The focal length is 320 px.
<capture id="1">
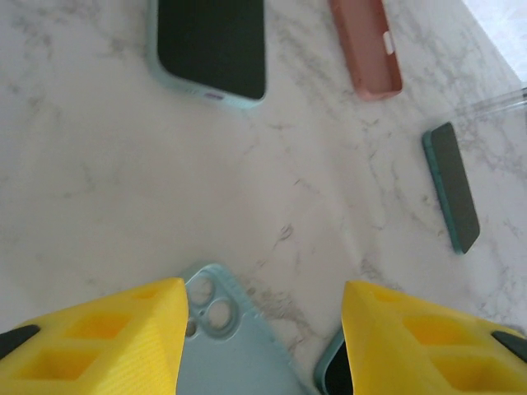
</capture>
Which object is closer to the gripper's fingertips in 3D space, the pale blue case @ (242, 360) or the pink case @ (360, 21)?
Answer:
The pale blue case
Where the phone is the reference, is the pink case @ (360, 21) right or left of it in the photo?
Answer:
Left
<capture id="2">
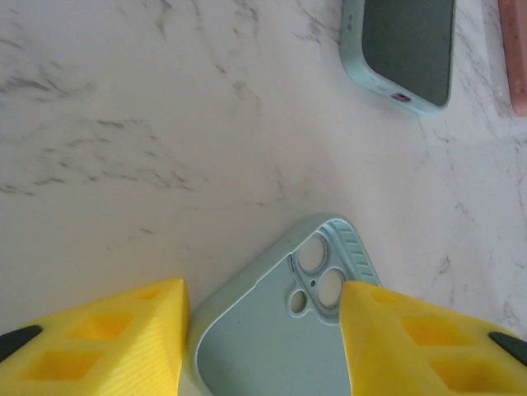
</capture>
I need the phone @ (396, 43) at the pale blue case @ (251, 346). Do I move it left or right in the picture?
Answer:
Left
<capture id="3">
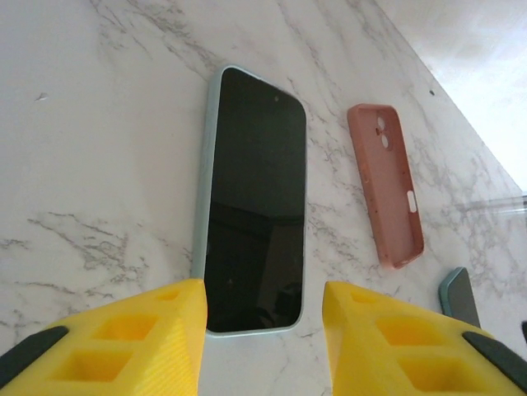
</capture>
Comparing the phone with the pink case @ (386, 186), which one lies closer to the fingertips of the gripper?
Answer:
The phone
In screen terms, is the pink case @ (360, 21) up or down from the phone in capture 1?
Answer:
Up
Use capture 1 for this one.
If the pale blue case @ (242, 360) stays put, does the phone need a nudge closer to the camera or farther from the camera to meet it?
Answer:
Closer
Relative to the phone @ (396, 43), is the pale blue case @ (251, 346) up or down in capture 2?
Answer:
Down
